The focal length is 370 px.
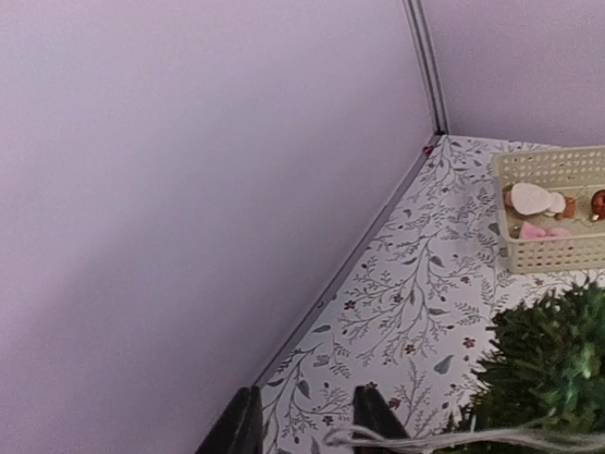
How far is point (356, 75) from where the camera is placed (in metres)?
0.586

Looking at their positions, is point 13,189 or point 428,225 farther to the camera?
point 428,225

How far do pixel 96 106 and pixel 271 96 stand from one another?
0.229 meters

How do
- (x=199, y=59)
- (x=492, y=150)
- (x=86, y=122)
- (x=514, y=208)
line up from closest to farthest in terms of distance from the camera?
(x=86, y=122)
(x=199, y=59)
(x=514, y=208)
(x=492, y=150)

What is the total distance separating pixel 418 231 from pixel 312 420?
1.187 feet

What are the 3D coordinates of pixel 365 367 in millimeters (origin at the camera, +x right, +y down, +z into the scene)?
(85, 191, 477)

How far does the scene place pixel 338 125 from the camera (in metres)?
0.573

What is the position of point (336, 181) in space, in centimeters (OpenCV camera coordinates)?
(5.5, -7.4, 59.6)

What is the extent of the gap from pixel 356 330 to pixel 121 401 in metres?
0.336

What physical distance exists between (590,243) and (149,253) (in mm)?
550

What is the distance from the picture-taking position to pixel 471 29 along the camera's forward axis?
2.122 feet

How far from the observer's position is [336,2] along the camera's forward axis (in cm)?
51.5

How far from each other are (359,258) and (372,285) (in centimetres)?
6.9

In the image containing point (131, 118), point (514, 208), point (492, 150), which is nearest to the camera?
point (131, 118)

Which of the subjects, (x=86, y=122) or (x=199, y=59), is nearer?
(x=86, y=122)

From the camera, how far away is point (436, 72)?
0.768 m

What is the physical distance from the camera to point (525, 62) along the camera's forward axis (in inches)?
24.52

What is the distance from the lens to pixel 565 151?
0.515 metres

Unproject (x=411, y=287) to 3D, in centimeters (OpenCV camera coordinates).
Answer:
(16.6, 9.4, 54.5)

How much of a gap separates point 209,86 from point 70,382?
360mm

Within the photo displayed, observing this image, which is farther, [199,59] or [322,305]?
[322,305]

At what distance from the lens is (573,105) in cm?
61.0

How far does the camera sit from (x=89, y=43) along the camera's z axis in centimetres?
27.6
